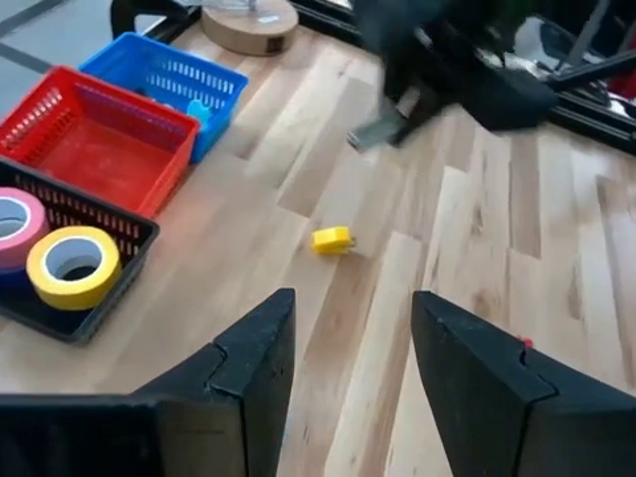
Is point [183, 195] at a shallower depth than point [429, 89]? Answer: no
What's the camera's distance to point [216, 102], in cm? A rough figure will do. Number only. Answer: 51
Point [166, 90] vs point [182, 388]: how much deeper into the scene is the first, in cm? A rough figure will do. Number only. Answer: 46
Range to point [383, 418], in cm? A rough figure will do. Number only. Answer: 35
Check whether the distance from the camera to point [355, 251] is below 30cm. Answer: no
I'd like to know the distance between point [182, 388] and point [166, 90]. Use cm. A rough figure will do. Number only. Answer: 53
